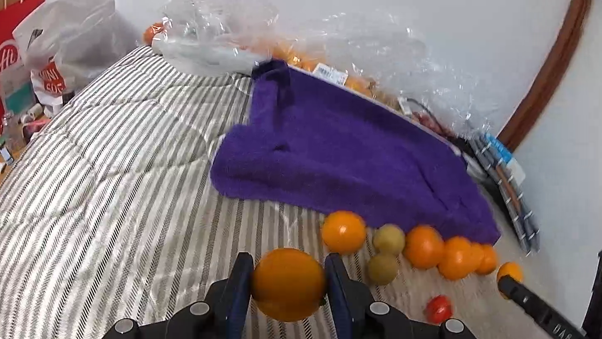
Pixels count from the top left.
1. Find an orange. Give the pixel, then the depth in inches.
<288, 284>, 3.9 in
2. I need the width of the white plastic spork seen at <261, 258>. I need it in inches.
I can't answer that: there isn't a white plastic spork in the photo.
